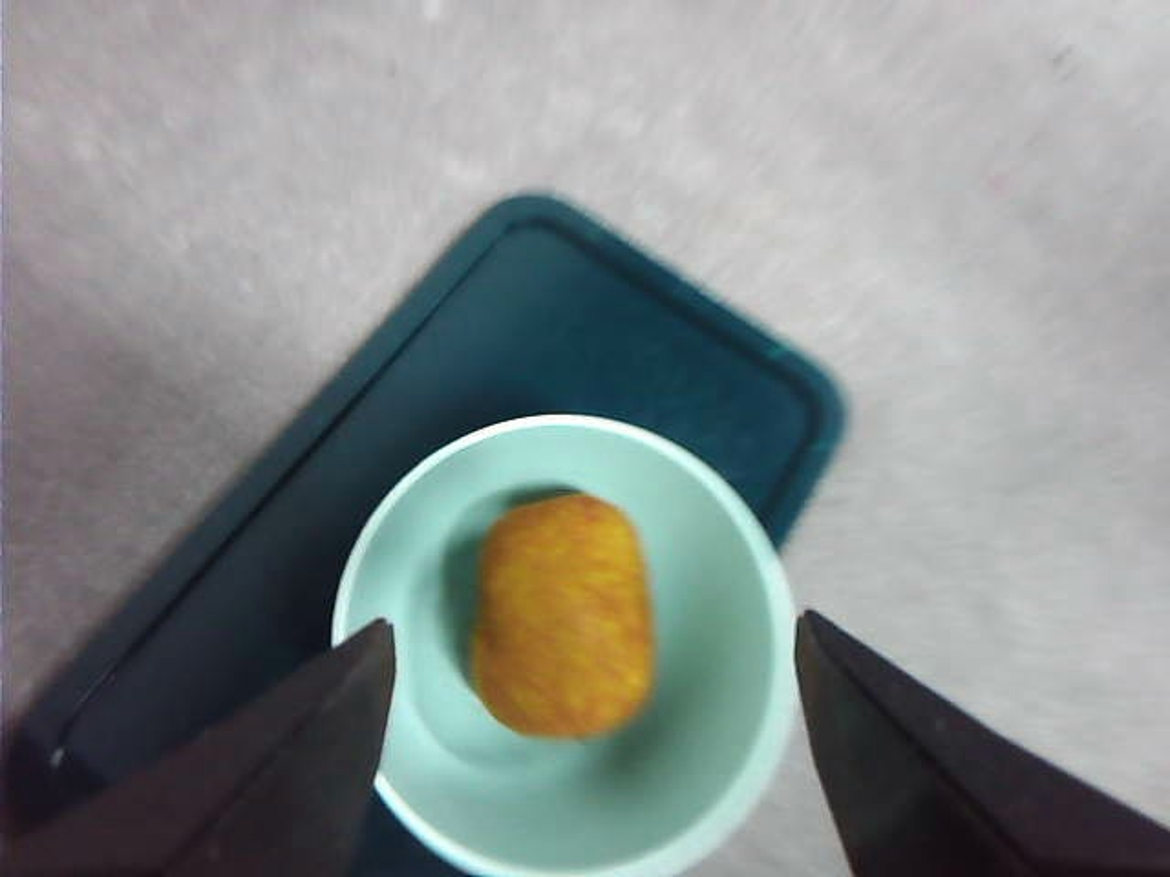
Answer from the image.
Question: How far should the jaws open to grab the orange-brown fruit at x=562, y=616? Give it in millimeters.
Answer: 52

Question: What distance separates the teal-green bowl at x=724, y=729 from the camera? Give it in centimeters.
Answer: 23.1

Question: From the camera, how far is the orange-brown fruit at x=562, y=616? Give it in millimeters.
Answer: 231

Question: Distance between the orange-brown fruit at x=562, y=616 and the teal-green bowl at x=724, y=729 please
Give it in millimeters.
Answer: 55

